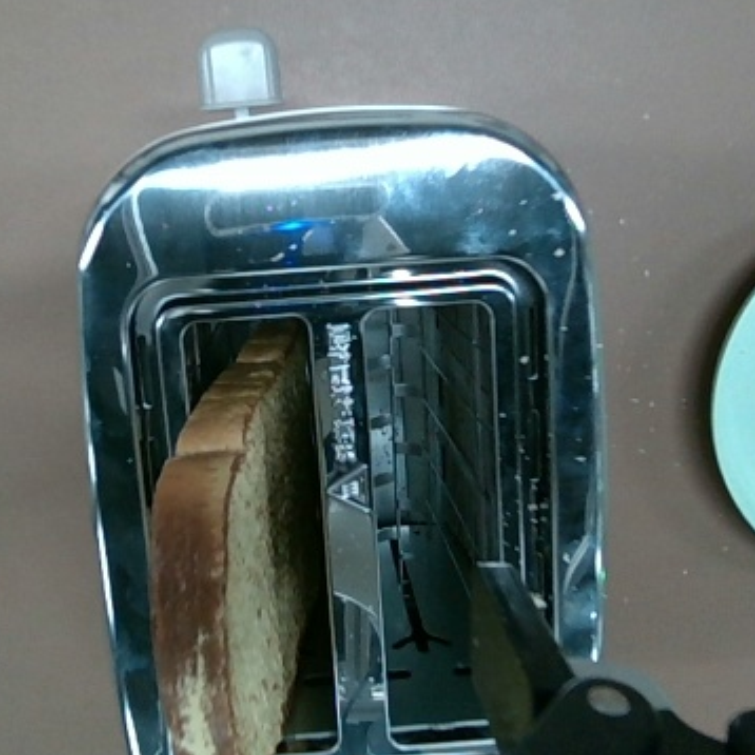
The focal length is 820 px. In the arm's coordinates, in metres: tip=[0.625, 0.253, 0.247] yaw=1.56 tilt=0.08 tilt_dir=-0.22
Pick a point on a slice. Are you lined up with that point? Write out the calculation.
Slice: at (239, 553)
Spot straight below the gripper: (249, 474)
Offset right in the image ≈ -0.003 m
Offset up in the image ≈ -0.018 m
Image right, in the arm's axes = (cos(yaw), sin(yaw)) = (cos(1.56), sin(1.56)) = (0.011, 1.000)
Image up, in the arm's axes = (-sin(yaw), cos(yaw)) = (-1.000, 0.011)
Move = offset right * image right + offset up * image up = -0.003 * (0.011, 1.000) + (-0.018) * (-1.000, 0.011) = (0.018, -0.003) m
Target = tip + move = (0.625, 0.253) + (0.018, -0.003) = (0.643, 0.250) m
Distance to move = sqrt(0.018^2 + (-0.003)^2) = 0.018 m
Lined up (within 0.02 m)? 0.018 < 0.02, so yes
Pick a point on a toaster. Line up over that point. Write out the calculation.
Toaster: at (416, 233)
Spot straight below the gripper: (249, 474)
Offset right in the image ≈ 0.046 m
Offset up in the image ≈ 0.062 m
Image right, in the arm's axes = (cos(yaw), sin(yaw)) = (cos(1.56), sin(1.56)) = (0.011, 1.000)
Image up, in the arm's axes = (-sin(yaw), cos(yaw)) = (-1.000, 0.011)
Move = offset right * image right + offset up * image up = 0.046 * (0.011, 1.000) + 0.062 * (-1.000, 0.011) = (-0.061, 0.047) m
Target = tip + move = (0.625, 0.253) + (-0.061, 0.047) = (0.564, 0.300) m
Distance to move = sqrt((-0.061)^2 + 0.047^2) = 0.077 m
Lined up before moving (within 0.02 m)? 0.077 >= 0.02, so no
